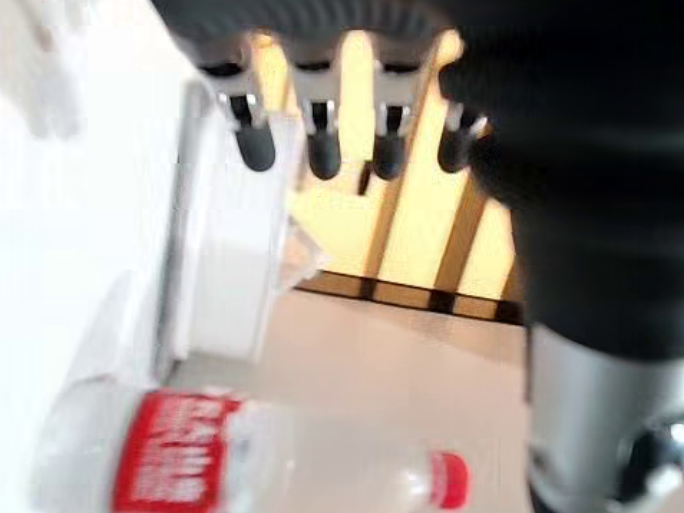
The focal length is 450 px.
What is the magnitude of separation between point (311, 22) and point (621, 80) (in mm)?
52

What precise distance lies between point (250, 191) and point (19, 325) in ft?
0.624

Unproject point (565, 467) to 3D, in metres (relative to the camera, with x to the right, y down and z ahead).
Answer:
(0.040, 0.038, 0.074)

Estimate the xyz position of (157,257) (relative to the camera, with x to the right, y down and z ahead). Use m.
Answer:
(-0.127, 0.002, 0.321)

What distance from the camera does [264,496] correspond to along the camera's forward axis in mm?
191

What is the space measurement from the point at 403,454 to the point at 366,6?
196 mm

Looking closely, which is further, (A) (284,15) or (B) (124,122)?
(B) (124,122)

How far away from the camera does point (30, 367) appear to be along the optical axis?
0.561 ft

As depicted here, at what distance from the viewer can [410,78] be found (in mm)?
144

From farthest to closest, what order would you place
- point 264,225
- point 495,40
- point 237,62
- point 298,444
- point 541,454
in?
1. point 264,225
2. point 298,444
3. point 237,62
4. point 541,454
5. point 495,40

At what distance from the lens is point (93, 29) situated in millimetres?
168

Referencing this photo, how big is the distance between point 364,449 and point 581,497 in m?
0.146

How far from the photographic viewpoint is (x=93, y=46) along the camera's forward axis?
17.0 cm

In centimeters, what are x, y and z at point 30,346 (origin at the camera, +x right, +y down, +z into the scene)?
(-11.2, 3.3, 16.8)

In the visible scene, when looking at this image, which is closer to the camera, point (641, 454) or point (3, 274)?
point (641, 454)

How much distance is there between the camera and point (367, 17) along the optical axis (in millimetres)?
77

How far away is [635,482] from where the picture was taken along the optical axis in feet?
0.222

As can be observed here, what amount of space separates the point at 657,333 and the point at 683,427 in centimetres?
2.1

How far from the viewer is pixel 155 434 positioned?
0.192 m

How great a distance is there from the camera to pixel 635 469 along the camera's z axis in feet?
0.220

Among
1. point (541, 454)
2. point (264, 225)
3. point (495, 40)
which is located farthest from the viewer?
point (264, 225)

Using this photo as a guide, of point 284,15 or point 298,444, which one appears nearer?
point 284,15
